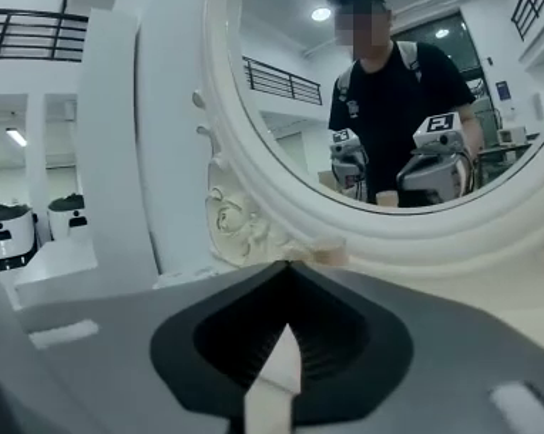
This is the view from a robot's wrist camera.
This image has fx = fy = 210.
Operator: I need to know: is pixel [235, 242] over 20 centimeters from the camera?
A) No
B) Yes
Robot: B
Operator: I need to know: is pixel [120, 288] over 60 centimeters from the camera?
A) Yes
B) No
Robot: A
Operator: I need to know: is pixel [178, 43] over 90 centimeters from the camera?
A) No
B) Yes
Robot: A
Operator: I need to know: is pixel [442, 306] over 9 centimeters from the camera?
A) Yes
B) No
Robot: B
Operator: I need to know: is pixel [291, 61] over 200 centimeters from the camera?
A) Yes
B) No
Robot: A
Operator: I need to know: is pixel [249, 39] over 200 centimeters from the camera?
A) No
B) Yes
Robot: B
